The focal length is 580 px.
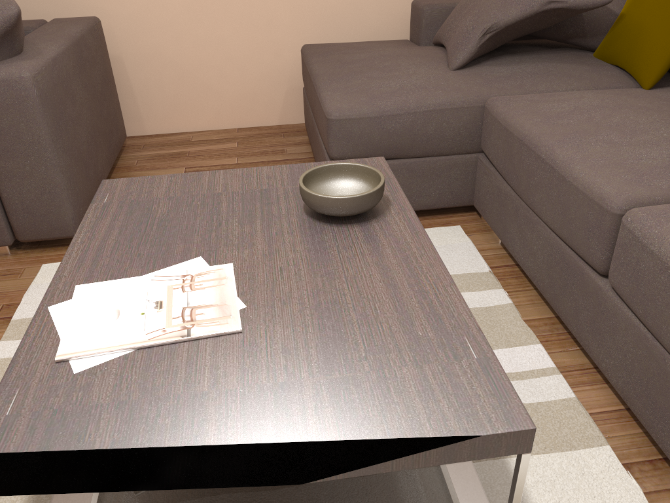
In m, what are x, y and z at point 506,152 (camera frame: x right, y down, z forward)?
(0.64, -0.37, 2.17)

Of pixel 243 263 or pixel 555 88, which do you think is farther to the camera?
pixel 555 88

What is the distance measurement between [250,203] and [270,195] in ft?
0.22

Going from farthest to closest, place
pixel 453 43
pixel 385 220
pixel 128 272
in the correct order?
pixel 453 43, pixel 385 220, pixel 128 272

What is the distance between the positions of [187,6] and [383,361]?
302cm

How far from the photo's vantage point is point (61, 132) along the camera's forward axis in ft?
7.75

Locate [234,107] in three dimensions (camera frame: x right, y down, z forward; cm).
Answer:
(-64, -92, 372)

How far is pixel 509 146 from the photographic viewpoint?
2138mm

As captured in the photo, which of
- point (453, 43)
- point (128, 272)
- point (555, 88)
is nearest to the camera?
point (128, 272)

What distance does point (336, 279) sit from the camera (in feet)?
4.05

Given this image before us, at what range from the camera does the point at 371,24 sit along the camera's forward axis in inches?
141

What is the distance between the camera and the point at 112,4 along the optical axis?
10.9ft

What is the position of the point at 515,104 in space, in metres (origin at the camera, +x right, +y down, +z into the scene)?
(0.70, -0.57, 2.24)

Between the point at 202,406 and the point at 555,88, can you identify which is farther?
the point at 555,88

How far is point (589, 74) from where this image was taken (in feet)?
8.29

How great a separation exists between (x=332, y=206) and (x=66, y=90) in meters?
1.67

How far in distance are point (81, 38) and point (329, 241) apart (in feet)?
6.84

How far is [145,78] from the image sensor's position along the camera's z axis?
140 inches

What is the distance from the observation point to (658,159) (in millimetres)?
1708

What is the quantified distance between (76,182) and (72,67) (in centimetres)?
54

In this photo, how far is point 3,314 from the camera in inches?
83.1

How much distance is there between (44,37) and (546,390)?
256cm

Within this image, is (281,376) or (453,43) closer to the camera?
(281,376)
